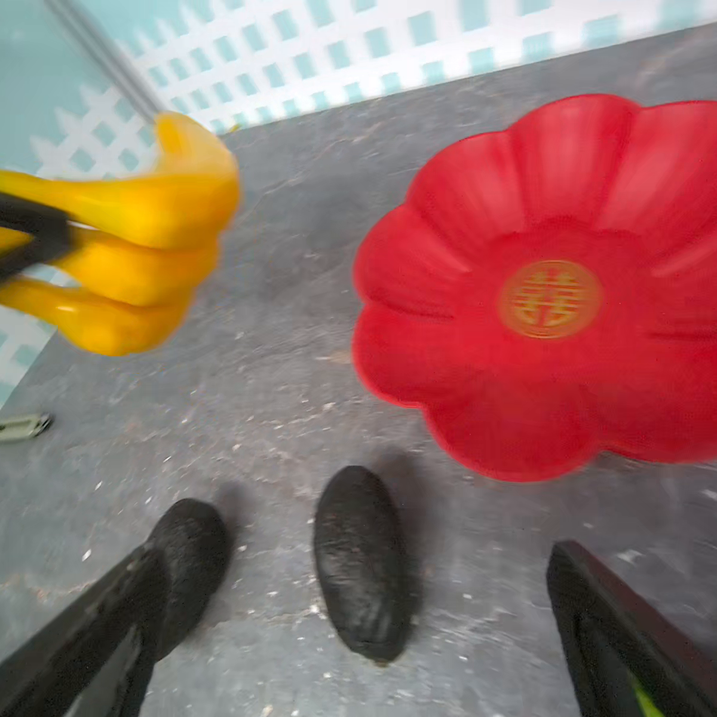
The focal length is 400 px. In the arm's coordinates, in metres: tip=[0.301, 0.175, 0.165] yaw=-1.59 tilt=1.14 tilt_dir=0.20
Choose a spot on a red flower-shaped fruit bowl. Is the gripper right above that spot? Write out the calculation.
Red flower-shaped fruit bowl: pixel (605, 260)
Spot straight below the gripper: (486, 614)
Error right in the picture: about 0.116 m
Error up in the picture: about 0.186 m
Picture right, in the arm's axes = (cos(yaw), sin(yaw)) = (cos(-1.59), sin(-1.59)) = (-0.019, -1.000)
Picture up, in the arm's axes = (-sin(yaw), cos(yaw)) = (1.000, -0.019)
Move = error right * picture right + error up * picture up = 0.116 * (-0.019, -1.000) + 0.186 * (1.000, -0.019) = (0.184, -0.120) m
Target = tip + move = (0.301, 0.175) + (0.184, -0.120) = (0.485, 0.055) m
Length of the move = sqrt(0.184^2 + (-0.120)^2) = 0.220 m
Lined up (within 0.02 m)? 0.220 >= 0.02, so no
